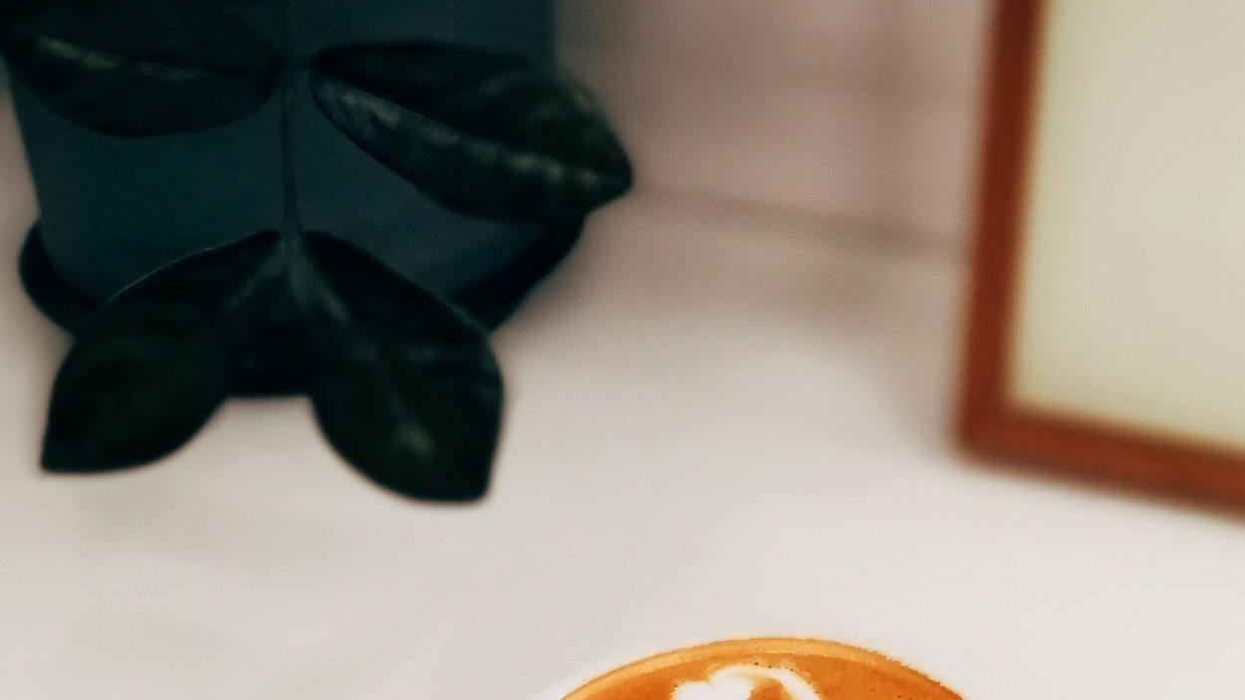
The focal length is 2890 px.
What's the distance from my viewpoint to the blue plant pot (millimeters)? 695 millimeters
